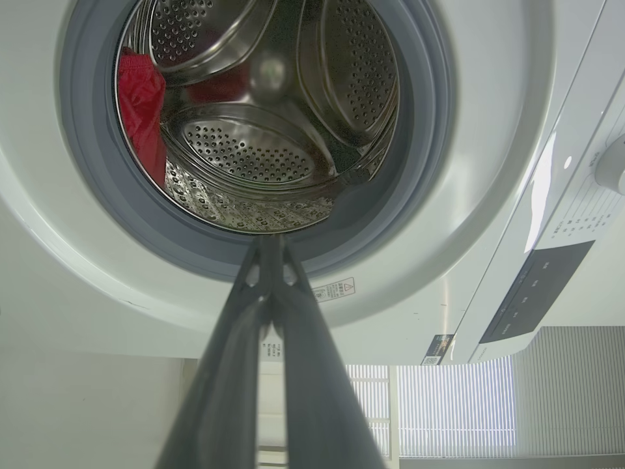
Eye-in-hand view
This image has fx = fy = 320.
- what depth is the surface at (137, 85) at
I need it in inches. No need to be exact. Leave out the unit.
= 16
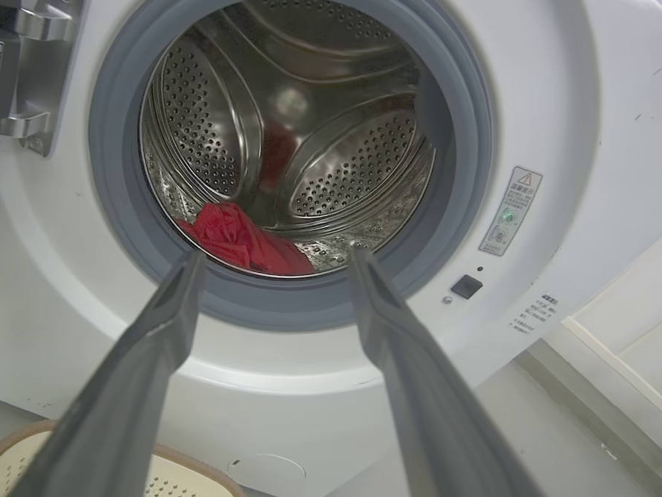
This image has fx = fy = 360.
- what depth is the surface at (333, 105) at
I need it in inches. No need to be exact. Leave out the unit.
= 25
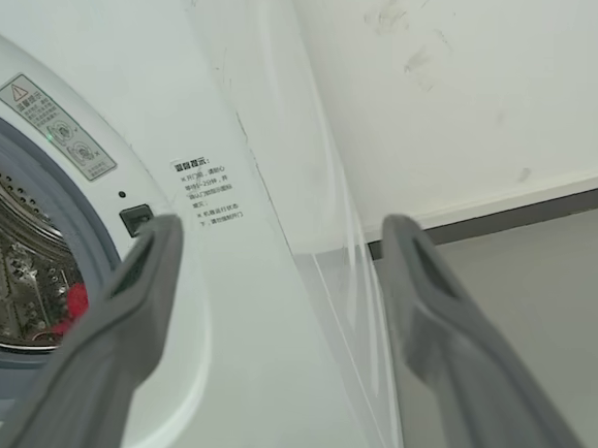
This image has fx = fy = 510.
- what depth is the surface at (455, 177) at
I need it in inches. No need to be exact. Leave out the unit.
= 38
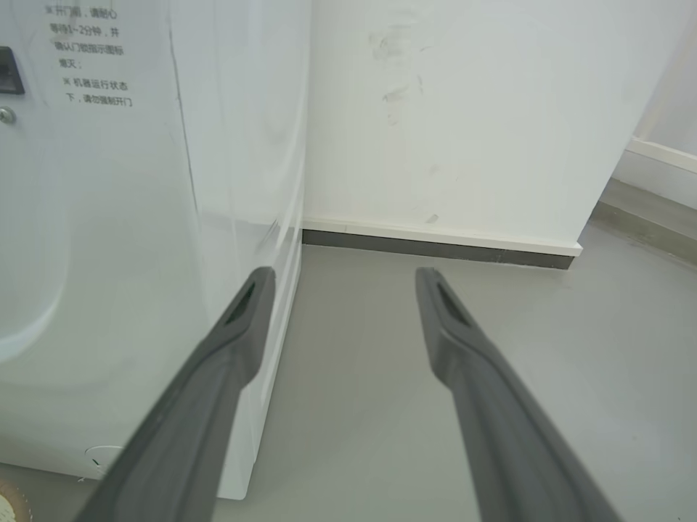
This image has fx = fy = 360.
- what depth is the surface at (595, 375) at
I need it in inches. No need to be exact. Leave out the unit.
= 27
